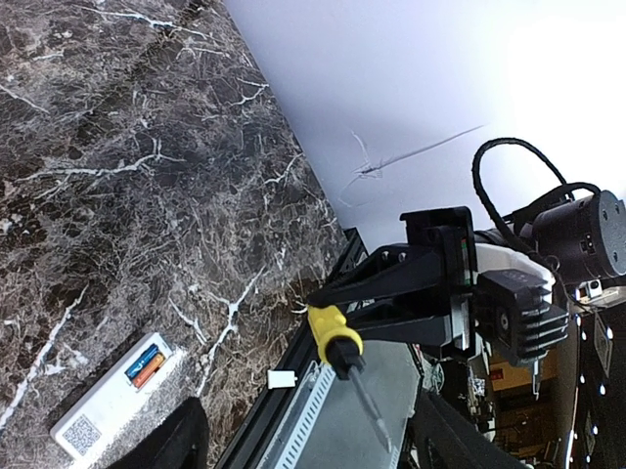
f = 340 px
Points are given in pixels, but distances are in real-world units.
Prompt: how far apart the point at (132, 190) and the point at (170, 109)
Response: 150 millimetres

Prompt: how far apart the point at (135, 152) and the point at (94, 160)
Response: 60 millimetres

Prompt: how far apart the point at (97, 384) and the point at (509, 315)
Response: 306 millimetres

Prompt: Looking at this photo, what's the depth of the point at (170, 109)?
Response: 425 millimetres

Prompt: Give me the difference in range between the point at (132, 190) and the point at (97, 384), the first being farther.
Response: 108 millimetres

